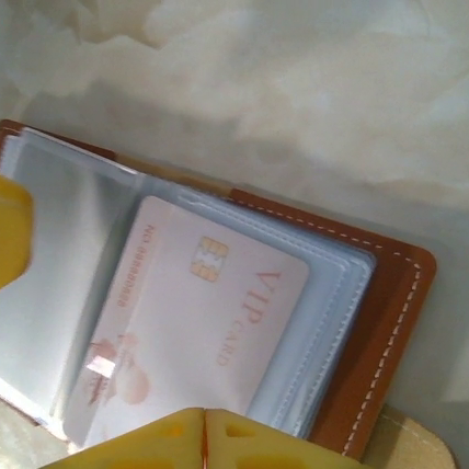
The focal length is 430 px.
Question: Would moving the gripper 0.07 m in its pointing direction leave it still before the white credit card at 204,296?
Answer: No.

